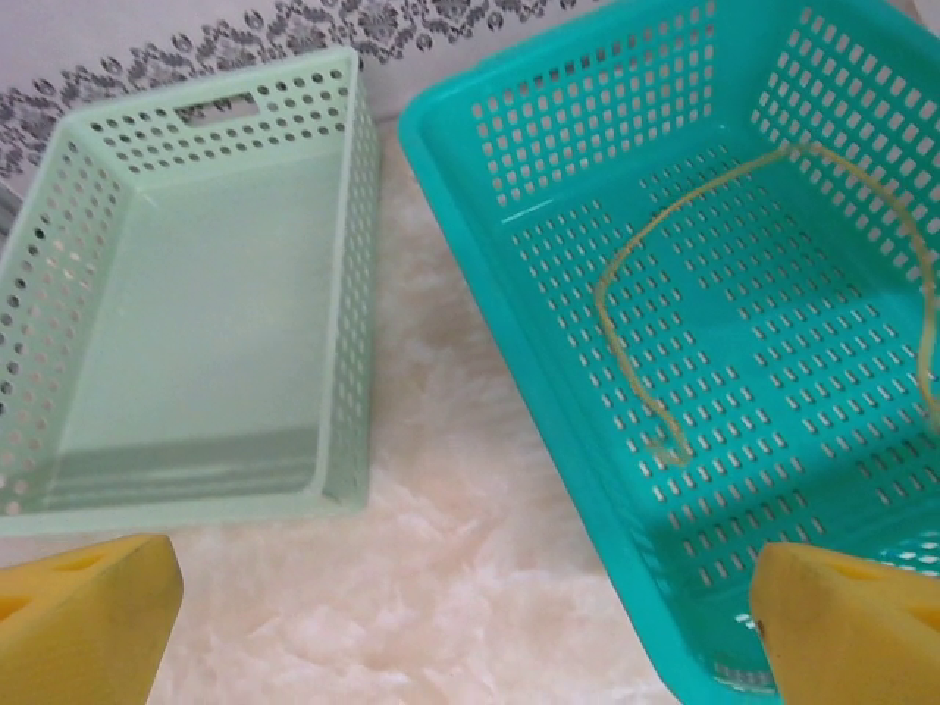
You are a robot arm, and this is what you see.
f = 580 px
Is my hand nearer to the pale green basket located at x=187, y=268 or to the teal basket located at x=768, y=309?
the teal basket

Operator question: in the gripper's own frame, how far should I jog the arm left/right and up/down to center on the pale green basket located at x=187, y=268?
left by 224 mm and down by 67 mm

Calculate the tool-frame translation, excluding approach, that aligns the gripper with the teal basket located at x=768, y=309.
right by 184 mm and down by 54 mm

